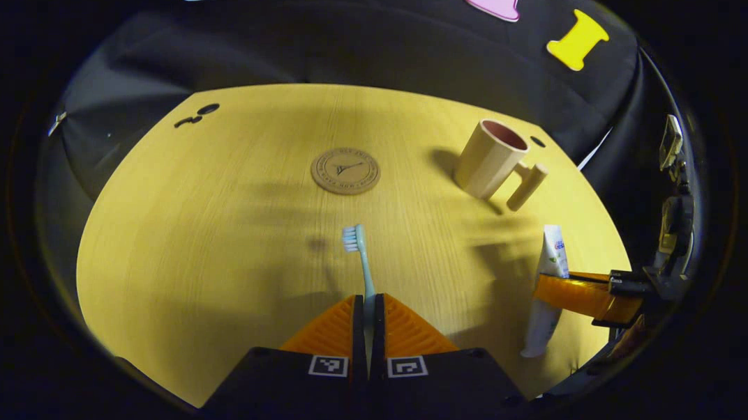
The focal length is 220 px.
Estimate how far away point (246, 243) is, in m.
0.202
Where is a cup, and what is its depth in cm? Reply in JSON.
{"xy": [494, 152], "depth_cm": 23.8}
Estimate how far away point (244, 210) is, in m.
0.227
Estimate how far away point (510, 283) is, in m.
0.207
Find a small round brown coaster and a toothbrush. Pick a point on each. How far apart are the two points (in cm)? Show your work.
Small round brown coaster: pixel (345, 170), depth ≈ 28.8 cm
Toothbrush: pixel (354, 235), depth ≈ 16.7 cm
Difference in the image plane ≈ 7.8 cm
Depth difference = 28.8 − 16.7 = 12.1 cm
Total distance = √(difference in the image plane² + depth difference²) = √(7.8² + 12.1²) = 14.4 cm
